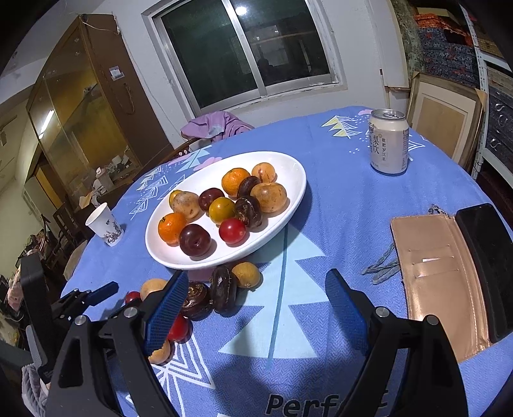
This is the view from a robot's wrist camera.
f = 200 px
The arm nudges the tomato located at (232,229) directly toward the tan wallet. In which image direction does the tomato located at (232,229) move, right or left?
right

To look directly at the tan wallet, should a person sharing the camera's viewpoint turn left or right?
right

